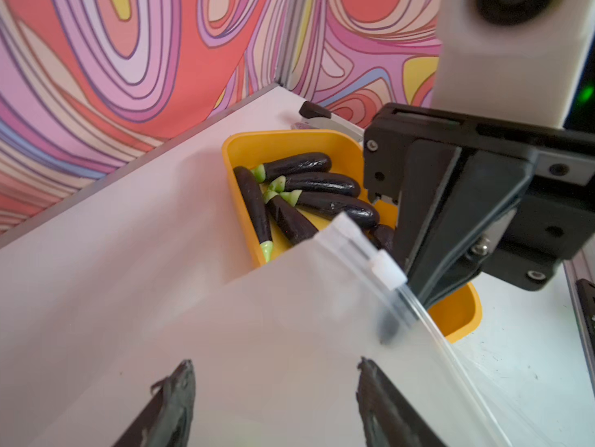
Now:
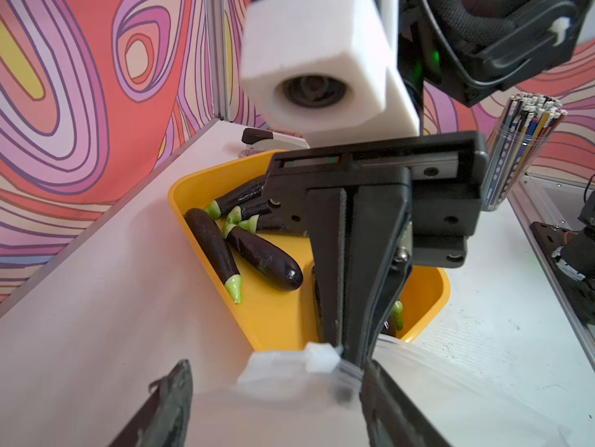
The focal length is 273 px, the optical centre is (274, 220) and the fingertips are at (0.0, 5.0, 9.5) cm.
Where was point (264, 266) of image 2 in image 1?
[298, 241]
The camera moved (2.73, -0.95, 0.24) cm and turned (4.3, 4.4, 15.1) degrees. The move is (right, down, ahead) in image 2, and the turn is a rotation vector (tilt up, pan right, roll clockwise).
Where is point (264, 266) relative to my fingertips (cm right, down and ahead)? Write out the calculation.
In image 1: (298, 241)
Lens distortion: small
Corrected for the turn = (298, 241) rotated by (-4.3, -4.4, -15.1) degrees = (285, 257)
Disparity in x = 285 − 264 = 21 px
Pixels from centre = 285 − 274 = 11 px
Depth = (focal length × move right − pixels from centre × move ahead) / disparity = (273 × 2.73 − 11 × 0.24) / 21 = (745.29 − 2.64) / 21 = 742.65 / 21 = 35.4 cm
Right of the camera ≈ -1.3 cm
Down from the camera ≈ 5.6 cm
From the fingertips = (right, down, depth) − fingertips = (-1.3, 5.6, 35.4) − (0.0, 5.0, 9.5) = (-1.3, 0.6, 25.9) cm
Between the fingers? no
